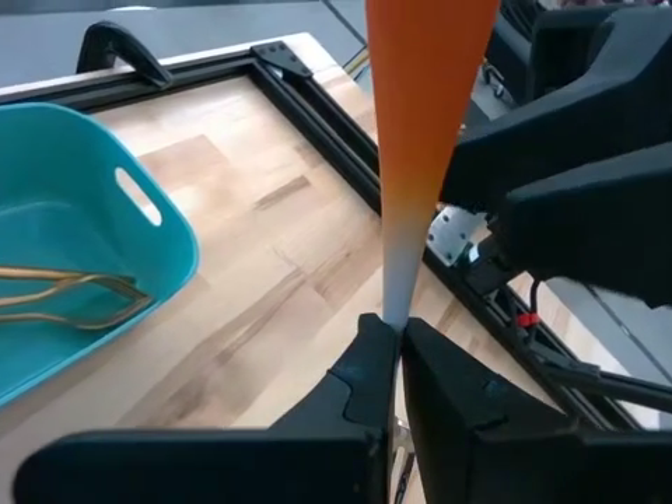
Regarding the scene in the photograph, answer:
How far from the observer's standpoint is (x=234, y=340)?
356 millimetres

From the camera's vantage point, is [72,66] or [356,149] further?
[72,66]

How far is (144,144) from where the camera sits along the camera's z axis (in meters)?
0.412

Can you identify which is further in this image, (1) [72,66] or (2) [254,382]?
(1) [72,66]

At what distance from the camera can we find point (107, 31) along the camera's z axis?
0.418m

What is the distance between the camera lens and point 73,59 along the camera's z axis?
1.652m

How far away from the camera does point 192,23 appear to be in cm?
215.9

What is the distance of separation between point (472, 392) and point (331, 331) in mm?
347

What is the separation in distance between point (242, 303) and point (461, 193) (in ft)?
0.993

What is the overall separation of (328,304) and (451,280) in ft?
0.566

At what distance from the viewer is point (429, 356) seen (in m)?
0.081

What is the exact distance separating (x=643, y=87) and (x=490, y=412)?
3.67 inches

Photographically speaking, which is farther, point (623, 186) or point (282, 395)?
point (282, 395)

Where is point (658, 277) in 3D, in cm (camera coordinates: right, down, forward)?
(5.3, 0.4, 7.1)

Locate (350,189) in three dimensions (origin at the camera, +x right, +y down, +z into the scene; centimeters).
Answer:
(1.8, -7.3, 53.4)

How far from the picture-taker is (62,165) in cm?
31.2

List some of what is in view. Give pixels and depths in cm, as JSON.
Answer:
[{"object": "red-orange handle", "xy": [416, 84], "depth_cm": 6.9}]

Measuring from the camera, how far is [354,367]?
0.076m
